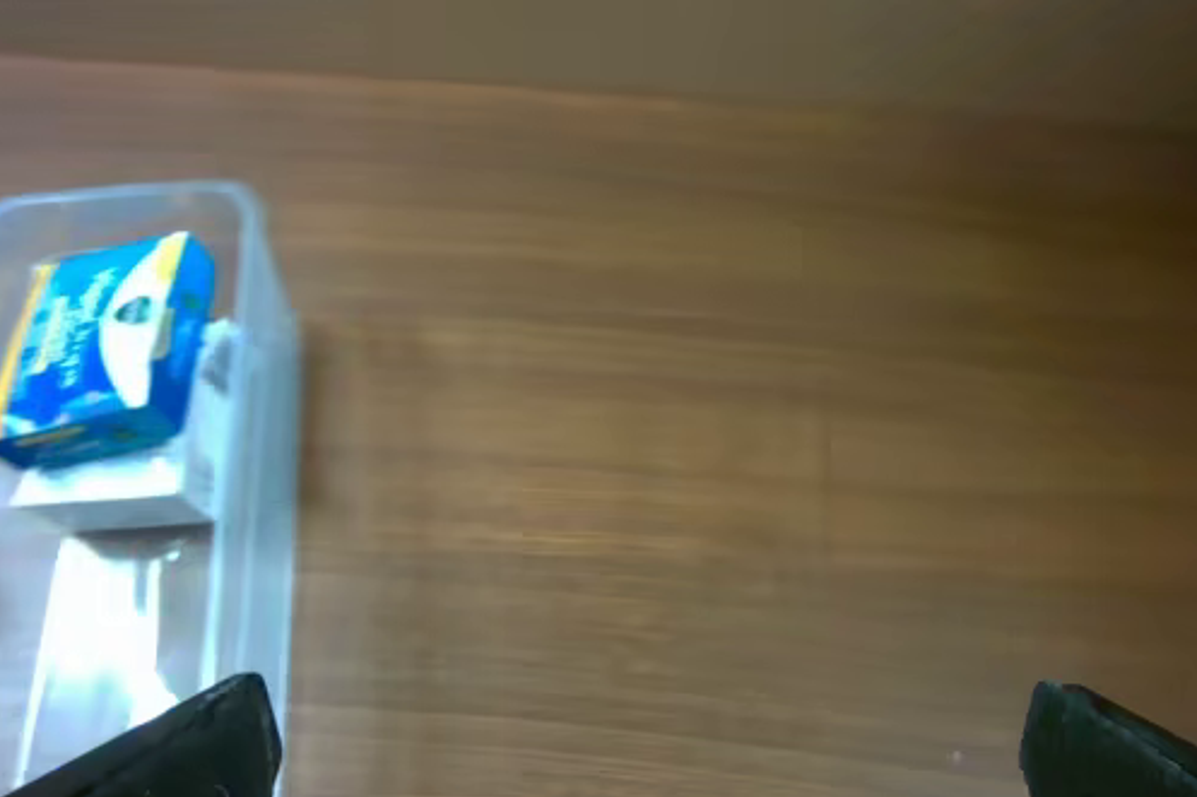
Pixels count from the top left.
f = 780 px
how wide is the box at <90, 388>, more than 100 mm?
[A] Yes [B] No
[B] No
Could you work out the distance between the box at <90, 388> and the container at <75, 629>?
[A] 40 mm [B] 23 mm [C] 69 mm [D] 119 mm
[D] 119 mm
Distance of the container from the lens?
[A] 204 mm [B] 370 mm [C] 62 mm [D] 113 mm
[B] 370 mm
